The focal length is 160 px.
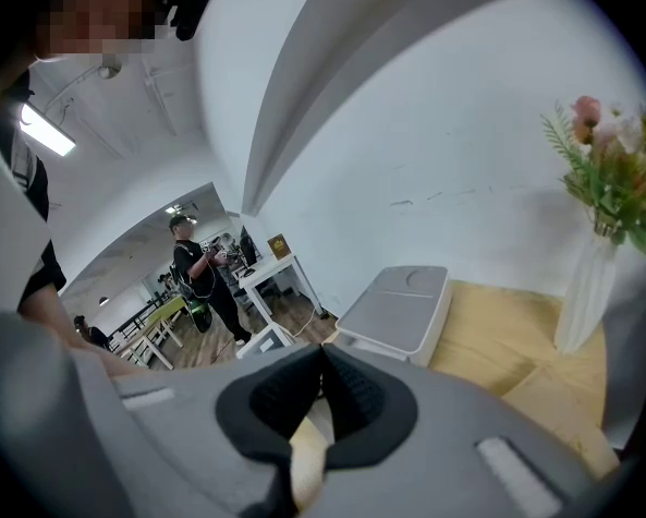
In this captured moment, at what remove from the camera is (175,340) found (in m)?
2.763

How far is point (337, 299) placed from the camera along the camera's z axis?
1.341 metres

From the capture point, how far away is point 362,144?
0.449 meters

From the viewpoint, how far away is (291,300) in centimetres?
260.1

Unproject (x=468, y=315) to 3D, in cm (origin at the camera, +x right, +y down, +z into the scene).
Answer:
(34.3, 13.2, 29.9)

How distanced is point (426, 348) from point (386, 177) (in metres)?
0.454

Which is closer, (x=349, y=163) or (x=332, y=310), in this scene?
(x=349, y=163)

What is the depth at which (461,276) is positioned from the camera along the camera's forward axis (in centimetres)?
38.9

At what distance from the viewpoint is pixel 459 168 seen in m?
0.277

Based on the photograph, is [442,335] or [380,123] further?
[380,123]

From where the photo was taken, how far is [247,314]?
109.37 inches

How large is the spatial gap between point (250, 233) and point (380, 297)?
8.630 feet

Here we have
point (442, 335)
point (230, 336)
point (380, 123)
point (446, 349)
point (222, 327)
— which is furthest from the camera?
point (222, 327)

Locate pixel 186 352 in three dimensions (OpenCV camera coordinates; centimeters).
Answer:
(-276.3, 189.9, 247.7)

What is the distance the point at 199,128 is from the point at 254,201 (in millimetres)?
1884

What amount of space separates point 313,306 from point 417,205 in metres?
1.974

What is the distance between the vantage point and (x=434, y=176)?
334 millimetres
